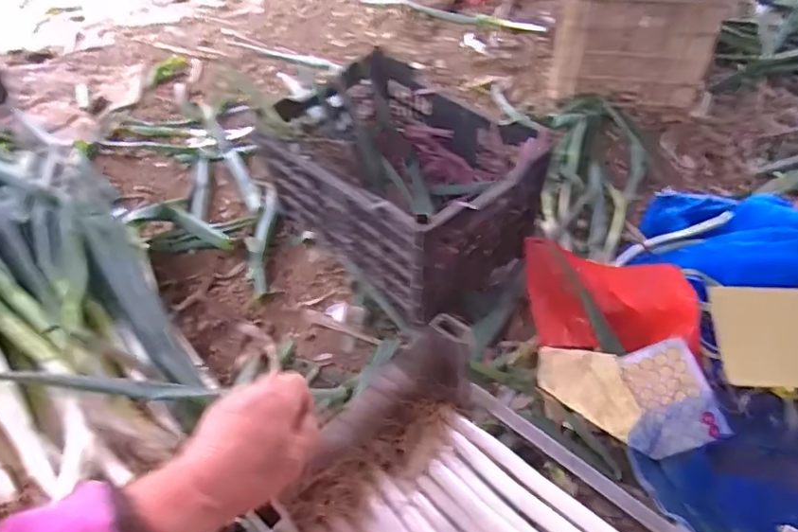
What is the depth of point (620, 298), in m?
0.865
